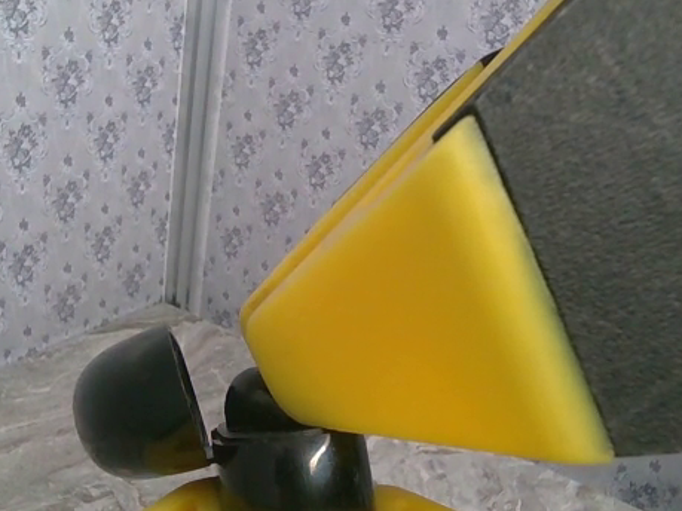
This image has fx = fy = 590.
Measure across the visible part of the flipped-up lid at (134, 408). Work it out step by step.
Physical span ≈ 1.9 cm
Endpoints: (114, 344), (156, 476)
Span in the image = sqrt((156 - 114)^2 + (476 - 344)^2) = 139 px
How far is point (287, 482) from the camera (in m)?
0.069
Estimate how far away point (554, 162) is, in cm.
4.8
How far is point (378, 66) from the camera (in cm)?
66.5
